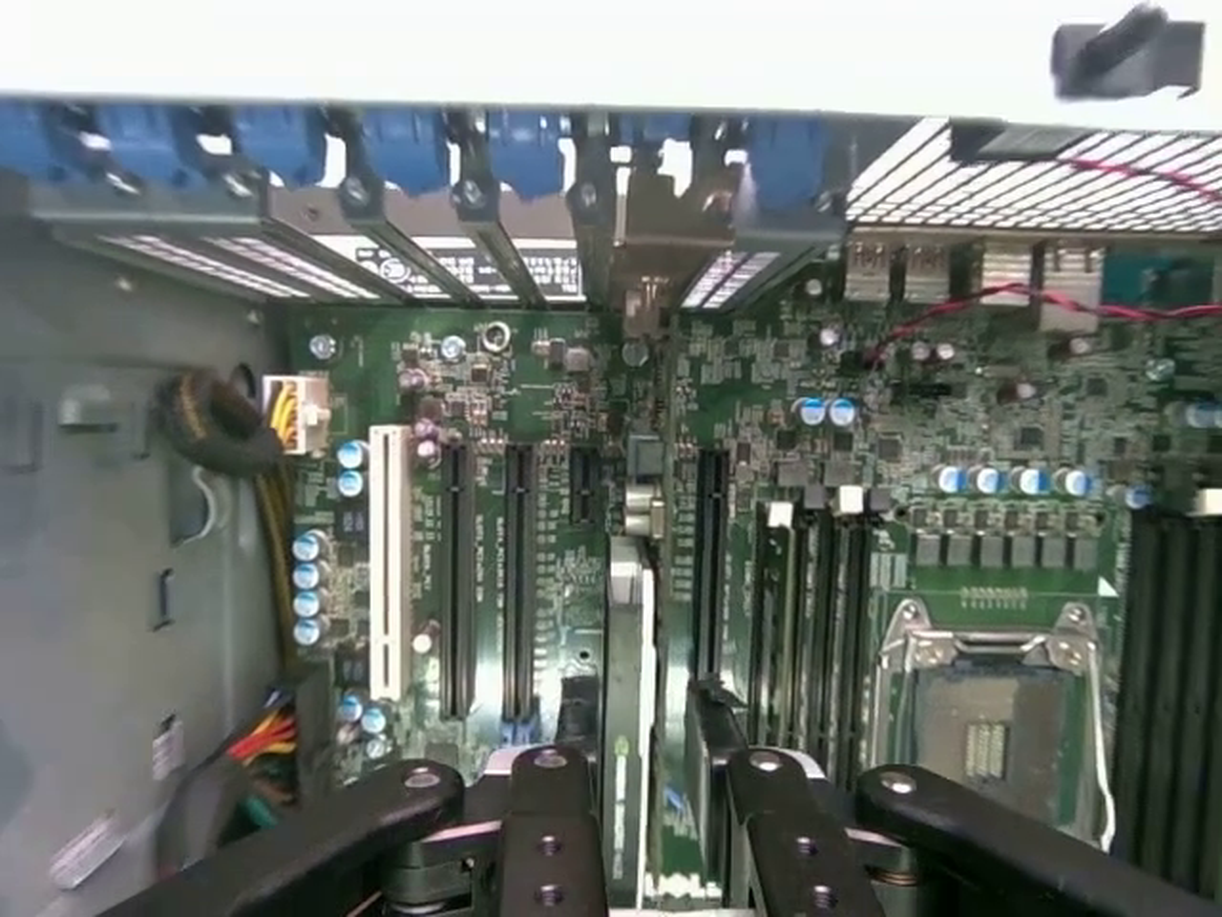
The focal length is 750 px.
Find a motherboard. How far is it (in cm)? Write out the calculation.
Location: (842, 501)
Edge pixels: (296, 629), (1128, 532)
Apparent span = sqrt((1128 - 296)**2 + (629 - 532)**2) = 838 px
Physical span ~ 27.3 cm
Distance from the camera = focal length * physical span / apparent span = 750 * 27.3 / 838 = 24.4 cm
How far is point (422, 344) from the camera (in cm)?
24.1
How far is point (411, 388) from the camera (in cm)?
23.7
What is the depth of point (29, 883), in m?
0.145
